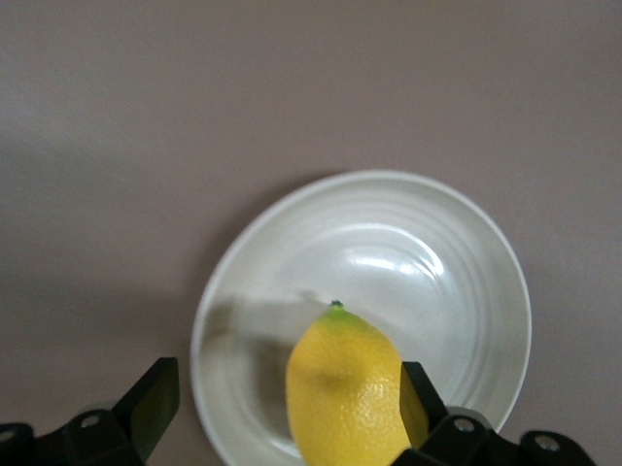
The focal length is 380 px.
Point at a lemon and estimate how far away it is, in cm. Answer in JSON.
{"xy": [350, 398], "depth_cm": 16.3}
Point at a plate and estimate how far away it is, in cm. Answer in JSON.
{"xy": [408, 252], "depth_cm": 22.4}
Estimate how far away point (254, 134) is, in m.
0.209
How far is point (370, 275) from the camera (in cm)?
22.2
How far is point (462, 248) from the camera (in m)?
0.226
